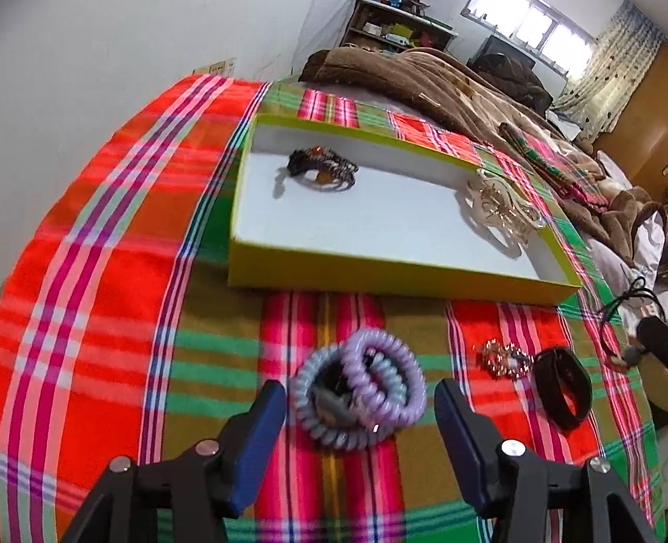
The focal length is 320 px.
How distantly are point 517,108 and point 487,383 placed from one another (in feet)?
5.82

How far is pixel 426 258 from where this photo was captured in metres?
0.22

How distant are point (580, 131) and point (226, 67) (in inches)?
96.72

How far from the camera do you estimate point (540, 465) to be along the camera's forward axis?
0.187ft

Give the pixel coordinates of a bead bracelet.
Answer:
[504, 359]

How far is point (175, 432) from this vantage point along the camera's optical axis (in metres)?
0.11

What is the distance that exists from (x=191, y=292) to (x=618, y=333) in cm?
42.3

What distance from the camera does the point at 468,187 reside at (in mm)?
294

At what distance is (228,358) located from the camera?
139mm

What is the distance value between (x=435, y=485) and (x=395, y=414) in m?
0.05

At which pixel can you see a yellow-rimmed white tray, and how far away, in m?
[393,272], 0.164 m

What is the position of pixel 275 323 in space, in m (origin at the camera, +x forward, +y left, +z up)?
(0.157, 0.030, -0.026)

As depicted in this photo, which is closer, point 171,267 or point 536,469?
point 536,469

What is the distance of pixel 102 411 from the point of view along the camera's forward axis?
4.05 inches

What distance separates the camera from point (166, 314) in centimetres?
14.1

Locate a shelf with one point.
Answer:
[393, 27]

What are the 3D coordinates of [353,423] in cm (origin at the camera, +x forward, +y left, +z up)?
(12.1, -0.8, -6.3)

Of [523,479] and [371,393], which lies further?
[371,393]

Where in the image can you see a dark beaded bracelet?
(322, 169)

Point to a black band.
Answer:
(566,384)

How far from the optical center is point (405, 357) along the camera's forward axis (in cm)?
15.6

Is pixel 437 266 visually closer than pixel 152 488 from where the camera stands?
No
